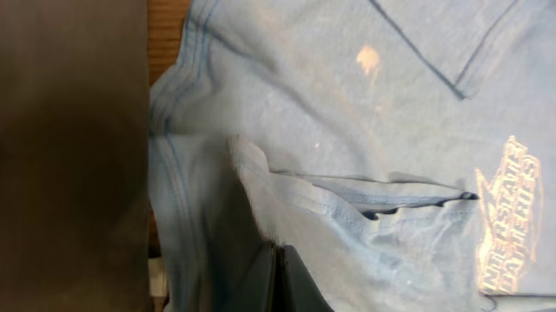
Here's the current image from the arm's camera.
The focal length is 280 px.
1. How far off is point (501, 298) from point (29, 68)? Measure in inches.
~12.6 inches
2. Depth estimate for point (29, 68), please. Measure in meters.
~0.112 meters
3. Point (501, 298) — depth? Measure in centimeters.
~21.3 centimeters
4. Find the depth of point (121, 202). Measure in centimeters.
~13.3 centimeters
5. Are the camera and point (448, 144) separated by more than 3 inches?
yep
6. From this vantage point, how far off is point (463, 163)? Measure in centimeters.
~19.1 centimeters
